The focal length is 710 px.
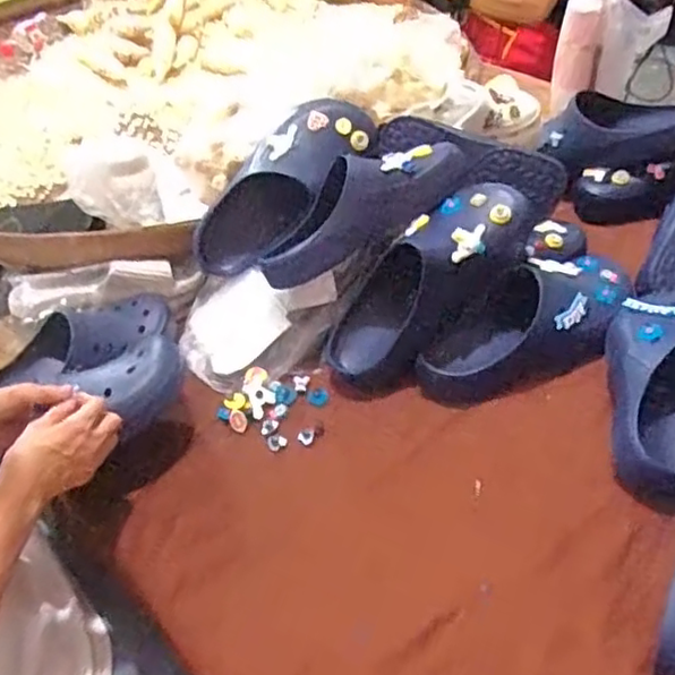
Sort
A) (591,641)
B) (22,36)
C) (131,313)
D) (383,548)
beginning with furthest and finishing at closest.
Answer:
(22,36) → (131,313) → (383,548) → (591,641)

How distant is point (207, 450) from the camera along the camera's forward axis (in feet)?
2.71

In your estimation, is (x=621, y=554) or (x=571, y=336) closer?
(x=621, y=554)

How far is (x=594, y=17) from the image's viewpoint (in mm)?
1051

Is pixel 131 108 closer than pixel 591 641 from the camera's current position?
No

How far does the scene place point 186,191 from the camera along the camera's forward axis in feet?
3.64

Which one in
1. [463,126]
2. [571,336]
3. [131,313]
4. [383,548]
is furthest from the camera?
[463,126]

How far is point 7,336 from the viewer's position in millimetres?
991

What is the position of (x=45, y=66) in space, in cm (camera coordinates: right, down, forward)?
(-64.5, -60.0, 157.9)

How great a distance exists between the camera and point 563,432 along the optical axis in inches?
31.73

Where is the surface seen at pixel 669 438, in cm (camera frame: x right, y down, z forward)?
(34.0, 10.4, 73.0)

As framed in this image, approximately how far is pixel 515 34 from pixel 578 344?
3.400ft

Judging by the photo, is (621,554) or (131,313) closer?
(621,554)

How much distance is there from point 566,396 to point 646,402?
0.12 meters

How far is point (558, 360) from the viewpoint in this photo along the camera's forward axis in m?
0.85

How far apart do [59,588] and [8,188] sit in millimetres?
691

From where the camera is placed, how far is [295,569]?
28.61 inches

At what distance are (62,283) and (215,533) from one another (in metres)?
0.41

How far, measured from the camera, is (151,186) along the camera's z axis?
106.7 cm

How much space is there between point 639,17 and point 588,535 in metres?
0.81

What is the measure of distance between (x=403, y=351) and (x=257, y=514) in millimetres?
254

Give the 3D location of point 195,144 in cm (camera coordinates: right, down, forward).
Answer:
(-20.8, -28.3, 104.7)

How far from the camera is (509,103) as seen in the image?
1.04 metres
